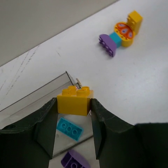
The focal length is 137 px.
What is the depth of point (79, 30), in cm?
42.0
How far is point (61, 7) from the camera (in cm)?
35.7
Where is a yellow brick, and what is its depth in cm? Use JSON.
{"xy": [73, 99], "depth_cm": 13.2}
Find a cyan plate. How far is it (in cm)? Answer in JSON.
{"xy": [69, 129], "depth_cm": 33.6}
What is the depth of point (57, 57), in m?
0.41
